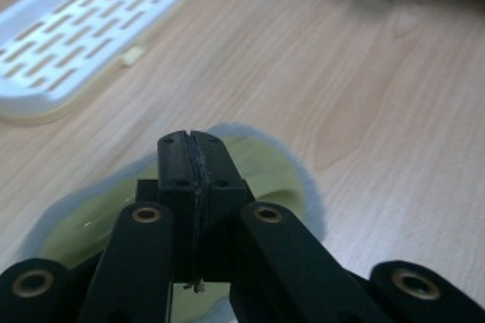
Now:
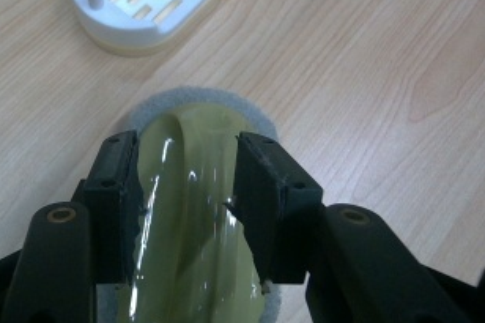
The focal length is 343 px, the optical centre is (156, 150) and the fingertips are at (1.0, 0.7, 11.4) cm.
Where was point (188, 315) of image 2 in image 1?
out of view
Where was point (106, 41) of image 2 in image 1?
[1, 112]
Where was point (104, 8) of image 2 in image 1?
out of view
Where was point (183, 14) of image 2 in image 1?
[75, 82]
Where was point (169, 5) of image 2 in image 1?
[64, 75]
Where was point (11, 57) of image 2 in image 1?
out of view
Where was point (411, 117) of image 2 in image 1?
[317, 166]
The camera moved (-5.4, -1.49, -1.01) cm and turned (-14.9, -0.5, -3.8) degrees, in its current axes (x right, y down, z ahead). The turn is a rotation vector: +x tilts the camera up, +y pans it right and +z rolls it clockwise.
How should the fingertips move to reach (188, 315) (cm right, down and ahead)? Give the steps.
Same point in image 1: out of view, so can't triangulate
Estimated depth ≈ 10.2 cm
Right of the camera = (x - centre x) × depth / focal length = (188 - 156) × 10.2 / 343 = 1.0 cm
Down from the camera = (y - centre y) × depth / focal length = (315 - 150) × 10.2 / 343 = 4.9 cm
From the fingertips = (right, down, depth) - fingertips = (1.0, 4.9, 10.2) - (1.0, 0.7, 11.4) = (0.0, 4.2, -1.2) cm
Between the fingers? no
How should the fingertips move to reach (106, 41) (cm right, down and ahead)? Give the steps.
Same point in image 1: (1, 112)
Lens distortion: small
With the camera's turn undone = (1, 112) rotated by (14.9, 0.5, 3.8) degrees = (0, 6)
Parallax in x = 0 - 106 = -106 px
Pixels from centre = 0 - 156 = -156 px
Depth = (focal length × move right - pixels from centre × move ahead) / parallax = (343 × (-5.4) - (-156) × (-1.01)) / (-106) = (-1852.2 - 157.56) / (-106) = -2009.76 / (-106) = 19.0 cm
Right of the camera = (x - centre x) × depth / focal length = (106 - 156) × 19.0 / 343 = -2.8 cm
Down from the camera = (y - centre y) × depth / focal length = (41 - 150) × 19.0 / 343 = -6.0 cm
From the fingertips = (right, down, depth) - fingertips = (-2.8, -6.0, 19.0) - (1.0, 0.7, 11.4) = (-3.8, -6.7, 7.6) cm
Between the fingers? no
